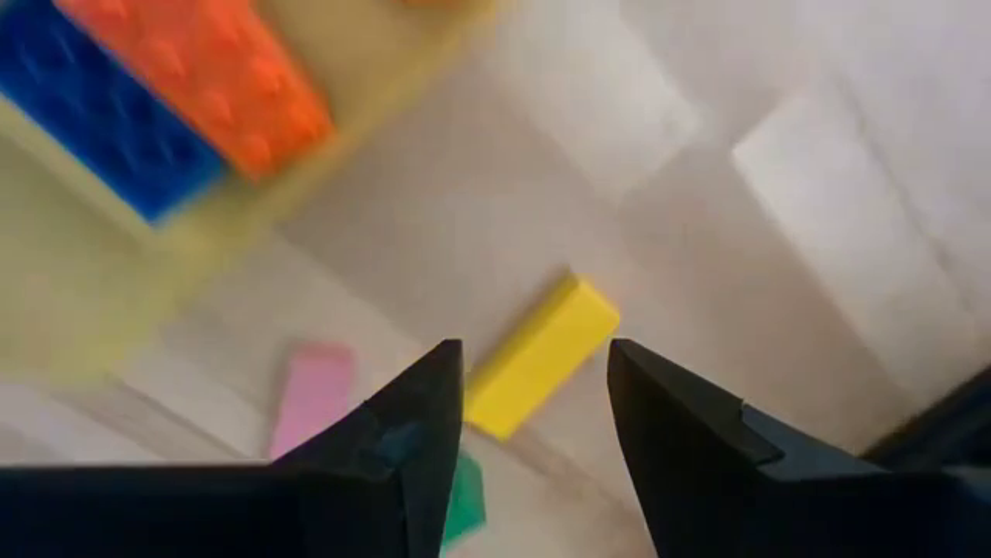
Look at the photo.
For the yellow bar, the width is 28 mm.
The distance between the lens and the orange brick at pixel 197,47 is 137 mm.
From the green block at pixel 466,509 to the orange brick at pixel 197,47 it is 193 mm.
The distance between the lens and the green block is 216 mm.
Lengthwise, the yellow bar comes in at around 77 mm.
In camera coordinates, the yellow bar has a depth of 201 mm.
